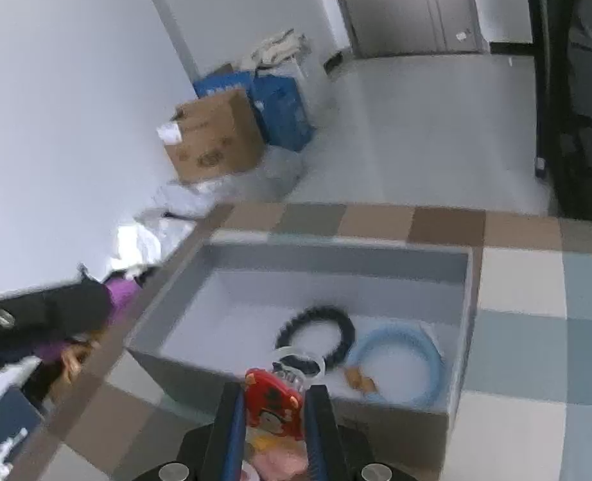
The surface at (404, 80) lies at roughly 189.9 cm from the camera.
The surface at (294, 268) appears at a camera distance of 25.8 cm.
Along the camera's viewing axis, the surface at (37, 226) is 90.4 cm out.
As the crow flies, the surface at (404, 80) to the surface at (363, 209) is 181.0 cm.
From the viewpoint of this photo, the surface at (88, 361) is 30.3 cm away.
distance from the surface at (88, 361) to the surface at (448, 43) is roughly 251.9 cm
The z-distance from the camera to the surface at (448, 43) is 211.2 cm.
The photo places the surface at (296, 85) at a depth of 145.0 cm.
